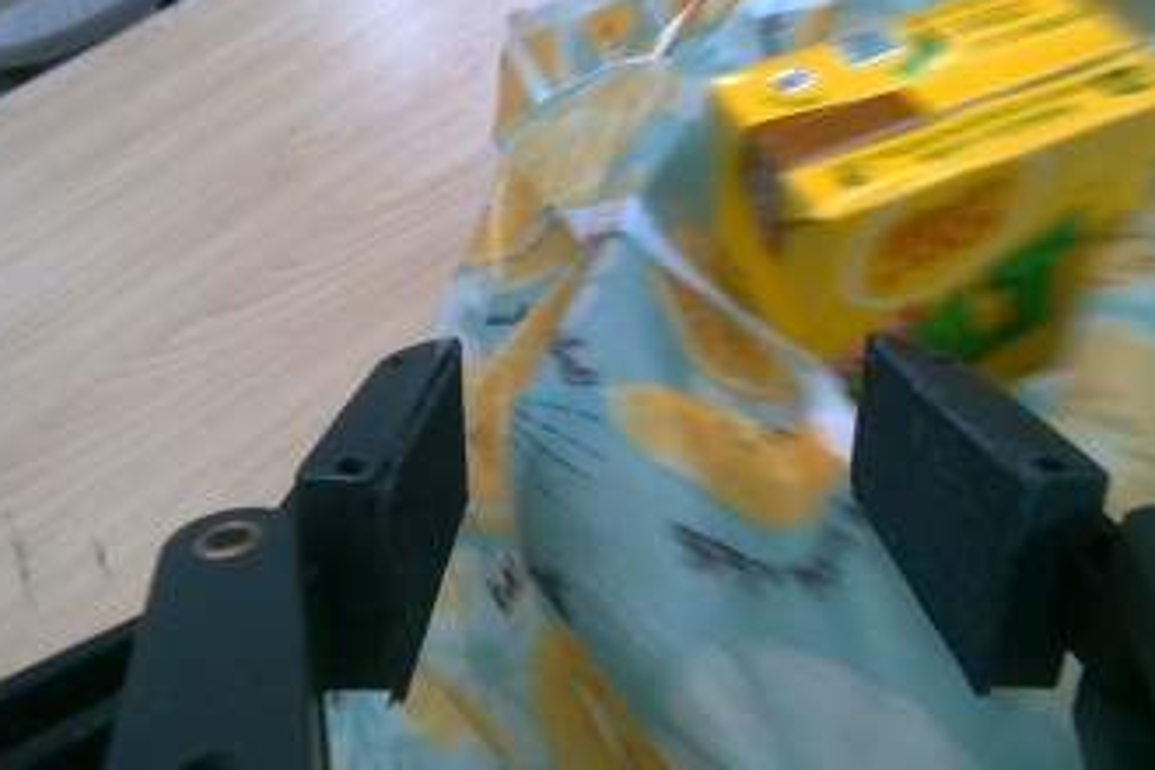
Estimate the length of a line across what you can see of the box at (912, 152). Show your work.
True size ≈ 6.9 cm
Opposite edges: (761, 64), (1084, 253)
Apparent size = √((1084 − 761)² + (253 − 64)²) = 374 px
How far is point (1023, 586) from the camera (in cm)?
7.1
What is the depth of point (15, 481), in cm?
24.5
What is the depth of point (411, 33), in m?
0.360
